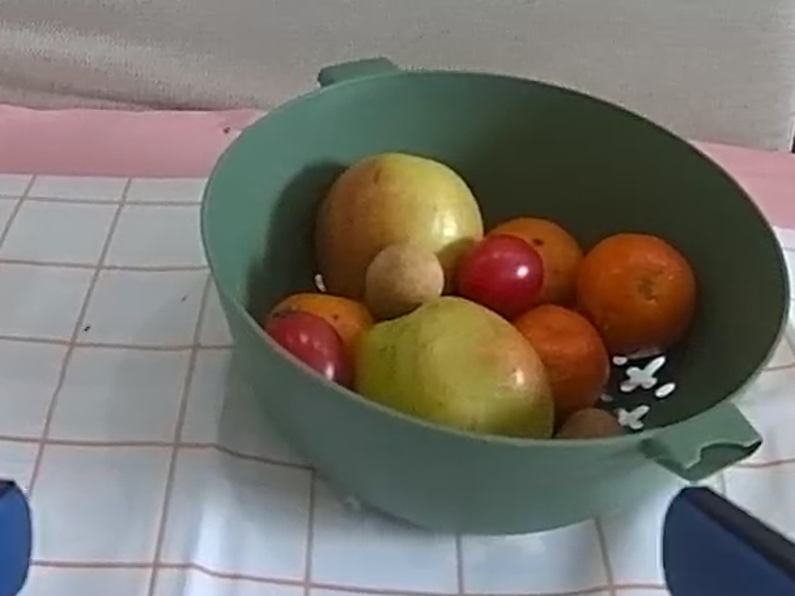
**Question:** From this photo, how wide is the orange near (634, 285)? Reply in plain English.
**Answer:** Maybe 4.1 centimetres.

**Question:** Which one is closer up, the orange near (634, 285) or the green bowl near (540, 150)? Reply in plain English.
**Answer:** The orange sits closer.

